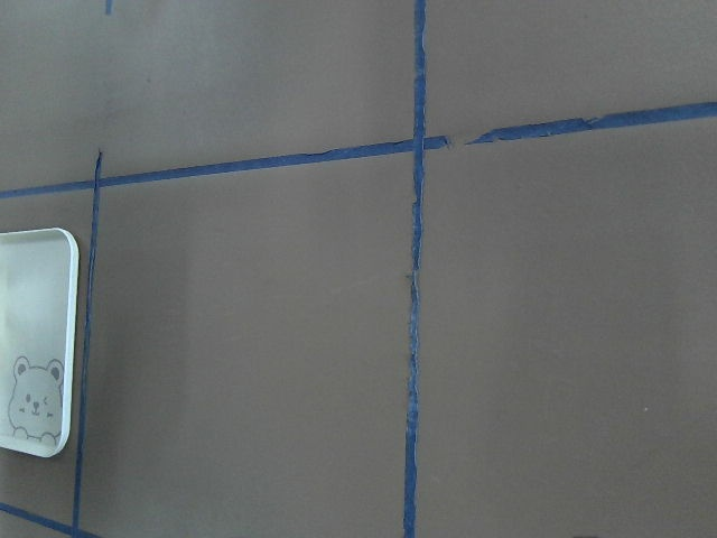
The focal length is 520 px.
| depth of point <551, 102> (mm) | 384 |
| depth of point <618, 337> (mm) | 352 |
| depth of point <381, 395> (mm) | 427 |
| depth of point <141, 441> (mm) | 545 |
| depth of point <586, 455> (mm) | 356 |
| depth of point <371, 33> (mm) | 457 |
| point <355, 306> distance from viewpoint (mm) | 444 |
